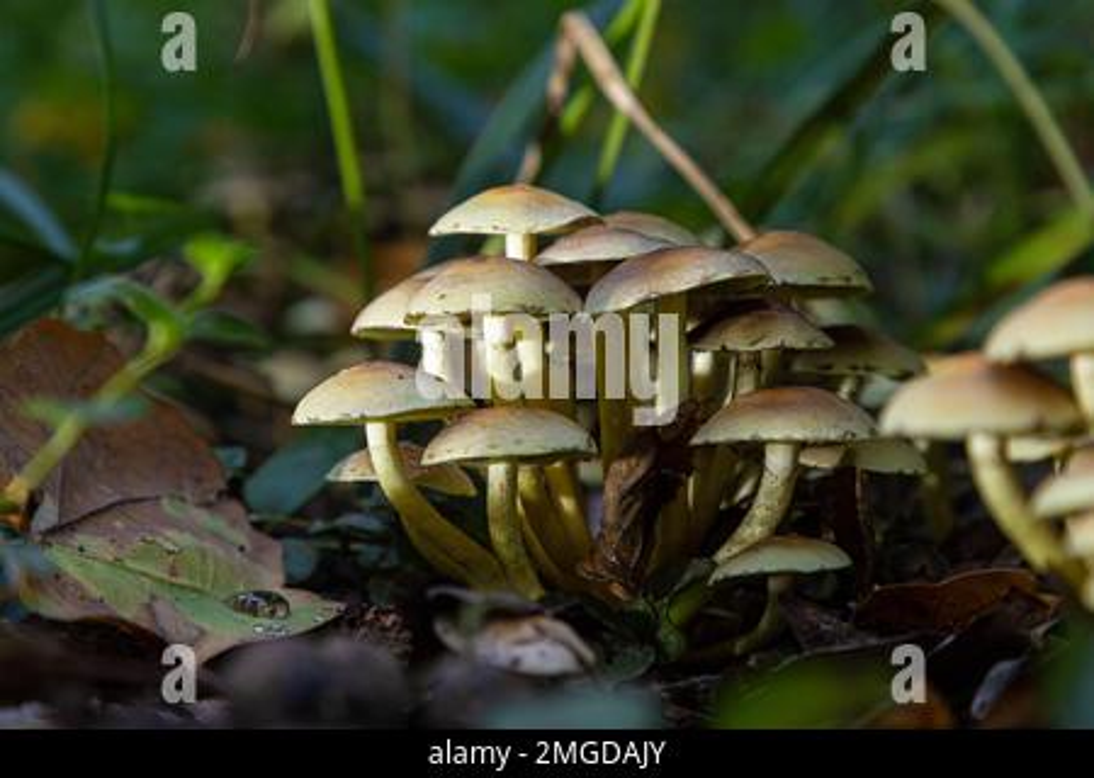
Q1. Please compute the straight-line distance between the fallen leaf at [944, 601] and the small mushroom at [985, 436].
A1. about 2.5 in

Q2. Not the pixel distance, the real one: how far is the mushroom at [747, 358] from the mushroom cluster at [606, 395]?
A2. about 1.4 in

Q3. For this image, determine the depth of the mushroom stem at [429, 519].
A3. about 20.1 in

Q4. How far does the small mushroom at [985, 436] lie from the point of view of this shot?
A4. about 17.0 in

